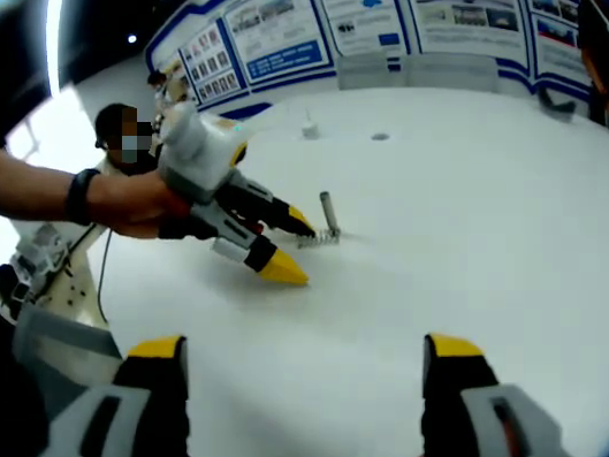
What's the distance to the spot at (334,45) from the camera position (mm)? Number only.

1739

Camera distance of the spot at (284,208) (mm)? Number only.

277

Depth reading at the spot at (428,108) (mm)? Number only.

563

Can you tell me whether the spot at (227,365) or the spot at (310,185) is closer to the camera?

spot at (227,365)

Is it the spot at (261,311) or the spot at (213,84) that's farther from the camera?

spot at (213,84)

